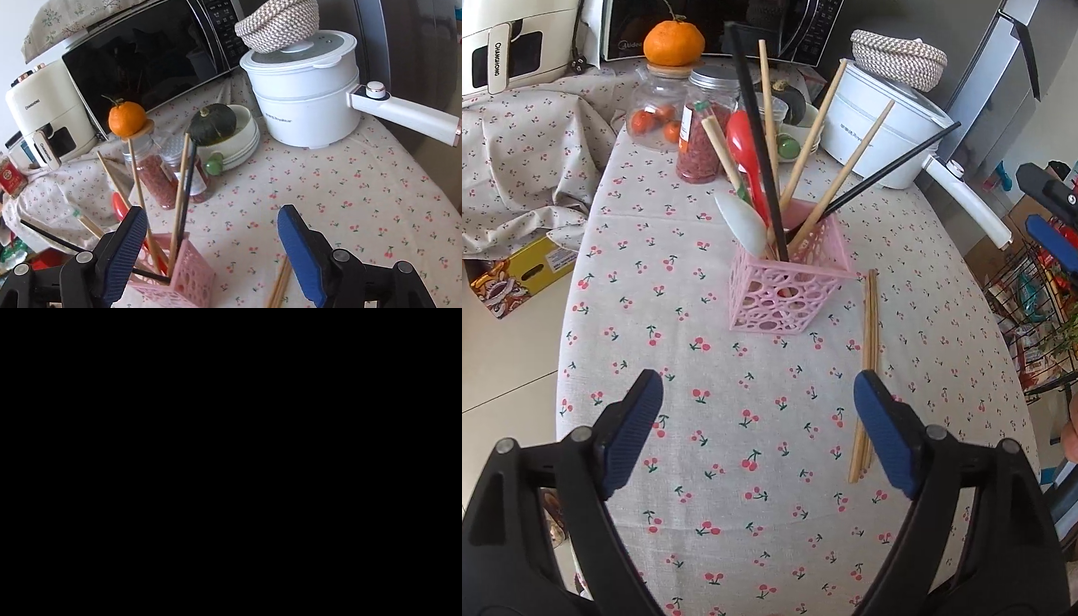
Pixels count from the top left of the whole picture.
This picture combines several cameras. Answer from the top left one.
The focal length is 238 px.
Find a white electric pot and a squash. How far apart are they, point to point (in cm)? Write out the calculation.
White electric pot: pixel (308, 97), depth ~ 36.2 cm
Squash: pixel (214, 122), depth ~ 45.8 cm
Offset across the image ~ 15.9 cm
Depth offset = 45.8 - 36.2 = 9.6 cm
Straight-line distance = sqrt(offset across the image**2 + depth offset**2) = sqrt(15.9**2 + 9.6**2) = 18.6 cm
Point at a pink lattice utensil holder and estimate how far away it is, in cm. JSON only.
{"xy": [190, 278], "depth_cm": 24.8}
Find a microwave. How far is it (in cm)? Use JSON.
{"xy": [150, 62], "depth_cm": 53.8}
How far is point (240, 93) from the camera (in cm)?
68.9
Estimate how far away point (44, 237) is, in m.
0.582
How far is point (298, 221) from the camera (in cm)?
9.9
